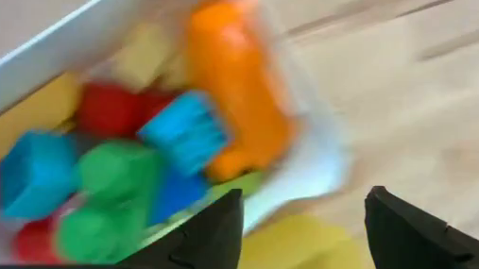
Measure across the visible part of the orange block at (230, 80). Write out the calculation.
Actual size ≈ 9.9 cm
Edges: (206, 1), (257, 169)
Apparent size = √((257 − 206)² + (169 − 1)²) = 176 px
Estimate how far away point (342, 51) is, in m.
0.245
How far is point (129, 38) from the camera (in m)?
0.166
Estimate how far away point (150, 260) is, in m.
0.059
